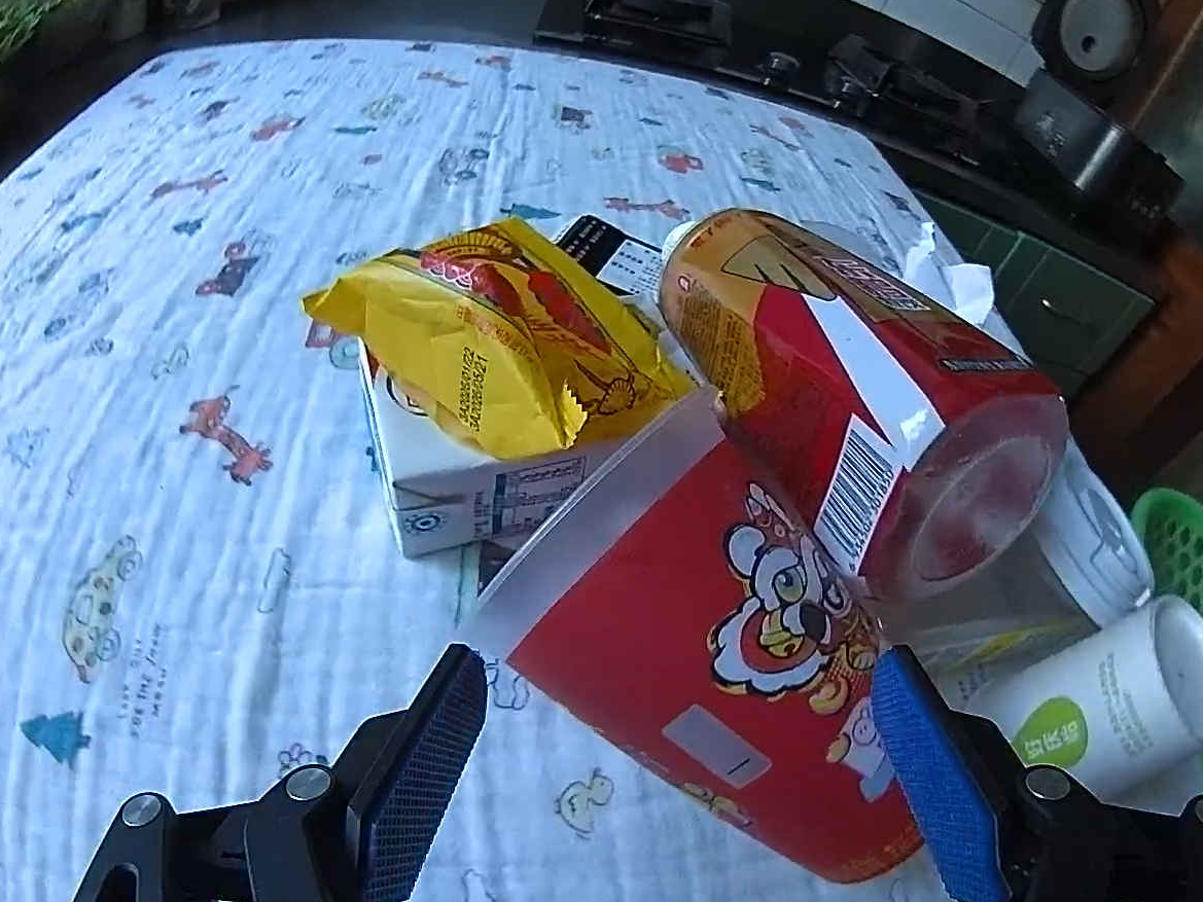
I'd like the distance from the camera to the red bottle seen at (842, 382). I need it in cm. 14.2 cm from the camera.
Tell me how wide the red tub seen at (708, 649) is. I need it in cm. About 6.1 cm, judging by the image.
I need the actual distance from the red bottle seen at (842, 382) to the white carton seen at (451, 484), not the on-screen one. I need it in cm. About 10.5 cm, straight-line.
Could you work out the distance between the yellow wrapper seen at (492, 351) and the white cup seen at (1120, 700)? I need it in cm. About 19.6 cm, straight-line.
